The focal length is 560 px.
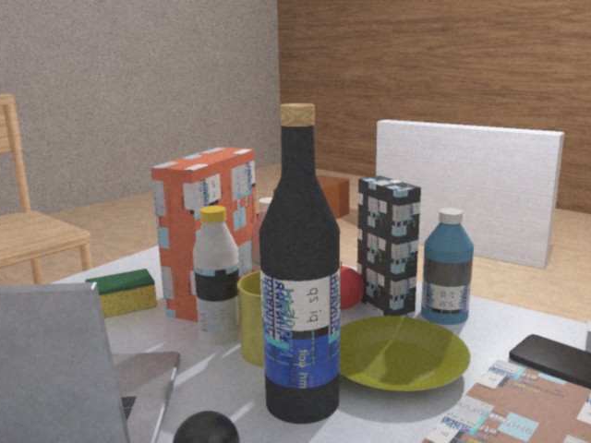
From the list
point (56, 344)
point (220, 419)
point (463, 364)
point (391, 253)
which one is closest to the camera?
point (56, 344)

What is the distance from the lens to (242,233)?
0.823m

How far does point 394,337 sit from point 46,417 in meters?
0.411

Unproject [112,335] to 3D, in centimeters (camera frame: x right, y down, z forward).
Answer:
(-23.4, 14.6, 72.3)

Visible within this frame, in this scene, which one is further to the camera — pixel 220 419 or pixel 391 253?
pixel 391 253

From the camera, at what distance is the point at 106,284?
77.8 cm

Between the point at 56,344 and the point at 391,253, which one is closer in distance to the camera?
the point at 56,344

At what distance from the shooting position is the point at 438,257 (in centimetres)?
70.4

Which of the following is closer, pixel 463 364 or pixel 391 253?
pixel 463 364

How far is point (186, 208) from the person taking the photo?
0.705m

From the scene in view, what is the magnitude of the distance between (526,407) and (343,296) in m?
0.289

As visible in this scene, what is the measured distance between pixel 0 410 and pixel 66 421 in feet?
0.144

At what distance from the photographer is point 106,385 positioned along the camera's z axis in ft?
1.288

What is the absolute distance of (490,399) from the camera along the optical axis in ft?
1.714

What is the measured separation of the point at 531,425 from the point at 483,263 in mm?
2243

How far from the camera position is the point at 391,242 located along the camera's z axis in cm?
71.2

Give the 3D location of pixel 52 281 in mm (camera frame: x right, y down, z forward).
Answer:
(-1085, 267, 2539)

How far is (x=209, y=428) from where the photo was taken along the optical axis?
45.5 centimetres

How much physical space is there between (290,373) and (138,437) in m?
0.148

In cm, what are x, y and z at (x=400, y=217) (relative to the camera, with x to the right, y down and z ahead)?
(13.2, -0.5, 69.7)

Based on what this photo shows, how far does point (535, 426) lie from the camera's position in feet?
1.581

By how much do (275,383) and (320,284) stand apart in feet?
0.373

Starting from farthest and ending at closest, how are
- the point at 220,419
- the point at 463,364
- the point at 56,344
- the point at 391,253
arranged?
the point at 391,253, the point at 463,364, the point at 220,419, the point at 56,344
